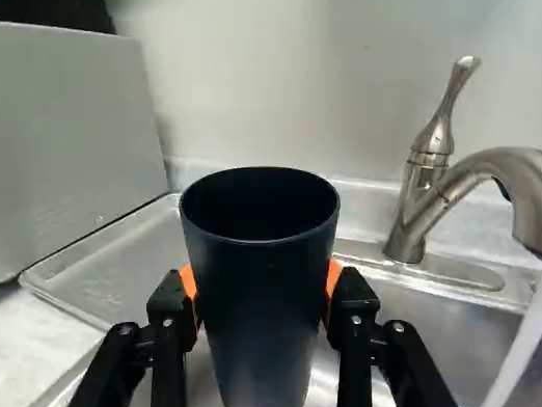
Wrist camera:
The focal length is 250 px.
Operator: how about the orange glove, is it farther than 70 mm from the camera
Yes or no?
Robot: Not in frame.
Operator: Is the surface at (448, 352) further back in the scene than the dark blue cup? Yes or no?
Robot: Yes.
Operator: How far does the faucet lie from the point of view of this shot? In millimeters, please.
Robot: Roughly 154 mm.
